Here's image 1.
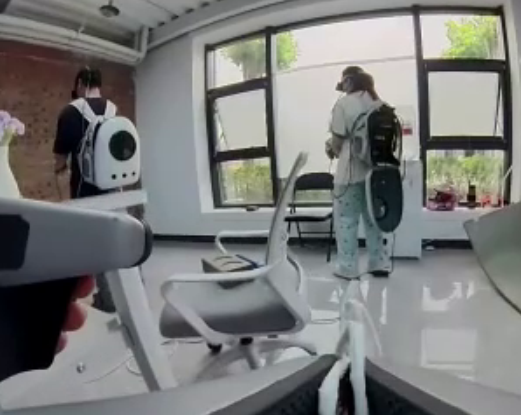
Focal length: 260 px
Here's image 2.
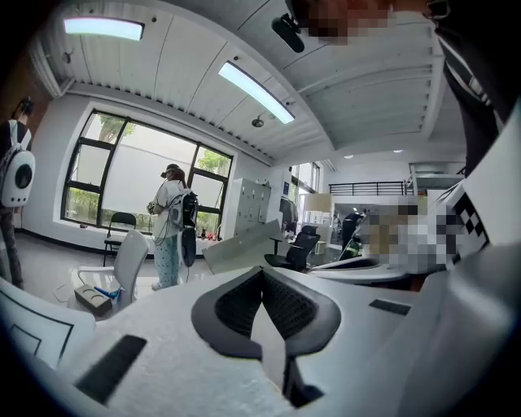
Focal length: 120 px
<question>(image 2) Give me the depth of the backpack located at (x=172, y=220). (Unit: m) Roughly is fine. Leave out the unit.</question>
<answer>1.1</answer>
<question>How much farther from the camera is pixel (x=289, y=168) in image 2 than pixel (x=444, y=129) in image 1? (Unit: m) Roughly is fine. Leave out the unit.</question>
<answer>2.3</answer>
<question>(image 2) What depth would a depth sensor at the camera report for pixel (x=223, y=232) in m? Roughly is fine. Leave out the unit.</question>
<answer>2.7</answer>
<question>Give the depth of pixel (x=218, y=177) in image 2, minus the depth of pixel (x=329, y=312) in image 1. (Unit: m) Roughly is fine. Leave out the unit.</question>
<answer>1.5</answer>
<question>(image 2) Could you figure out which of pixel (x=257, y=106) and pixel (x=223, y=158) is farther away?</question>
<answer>pixel (x=223, y=158)</answer>
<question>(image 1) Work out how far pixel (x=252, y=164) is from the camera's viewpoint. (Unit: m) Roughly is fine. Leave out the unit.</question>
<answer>3.4</answer>
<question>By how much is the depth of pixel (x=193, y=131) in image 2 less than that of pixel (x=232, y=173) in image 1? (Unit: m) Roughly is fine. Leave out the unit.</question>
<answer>1.4</answer>
